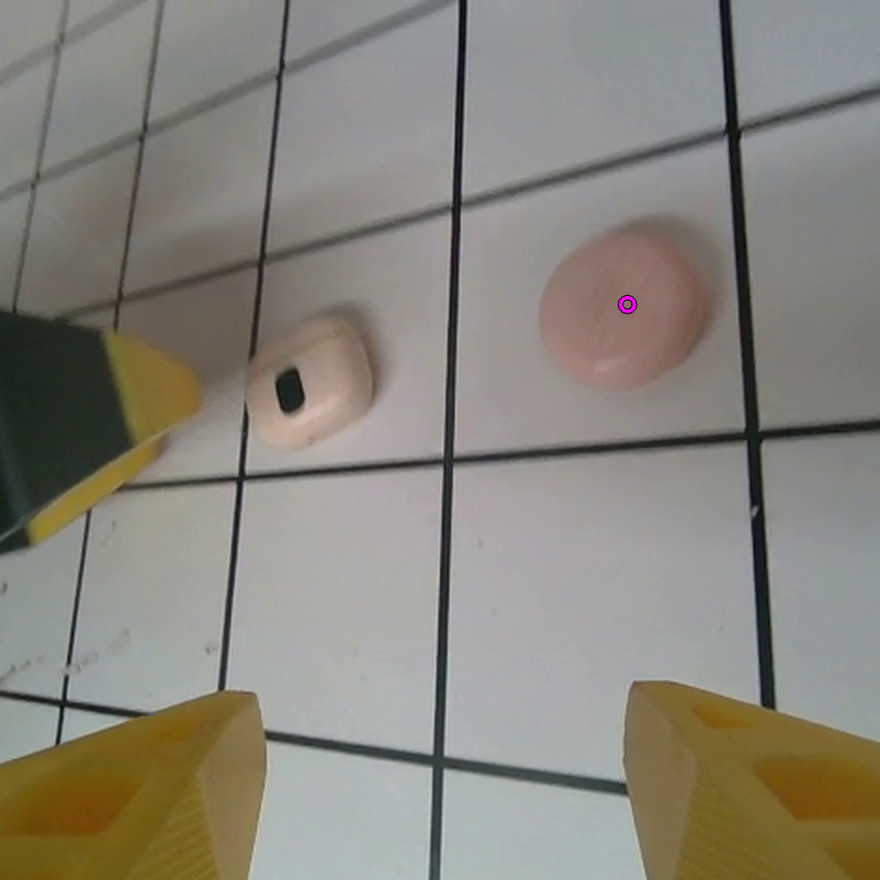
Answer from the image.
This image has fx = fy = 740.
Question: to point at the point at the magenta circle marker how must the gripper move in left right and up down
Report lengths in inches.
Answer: In the wrist camera view, aligning the jaws with the point at the magenta circle marker takes a move of 2.3 in right and 0.6 in up.

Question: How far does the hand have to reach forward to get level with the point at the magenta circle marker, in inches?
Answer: Measured along the approach axis, the fingertips are short of the point at the magenta circle marker by 5.8 in.

